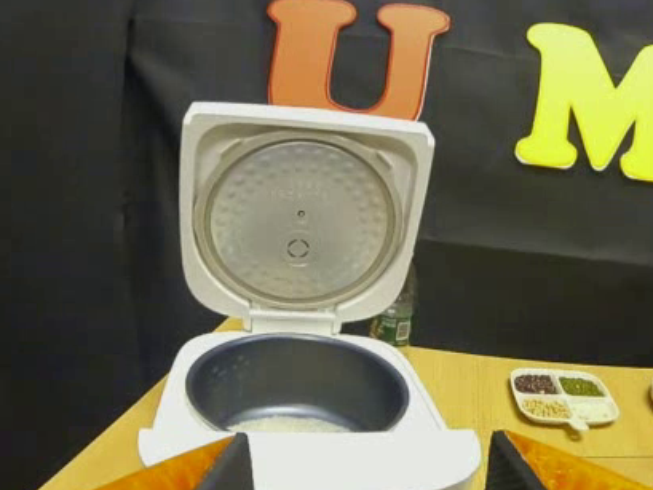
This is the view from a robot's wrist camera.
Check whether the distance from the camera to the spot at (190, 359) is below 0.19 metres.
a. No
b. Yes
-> a.
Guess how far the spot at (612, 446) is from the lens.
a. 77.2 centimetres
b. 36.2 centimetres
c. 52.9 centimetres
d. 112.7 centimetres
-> c.
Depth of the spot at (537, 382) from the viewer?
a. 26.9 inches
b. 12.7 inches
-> a.
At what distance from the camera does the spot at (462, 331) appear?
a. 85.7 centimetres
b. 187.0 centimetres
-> a.
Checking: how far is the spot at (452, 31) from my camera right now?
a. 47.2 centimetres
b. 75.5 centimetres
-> b.
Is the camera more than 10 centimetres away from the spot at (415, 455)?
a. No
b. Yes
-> b.
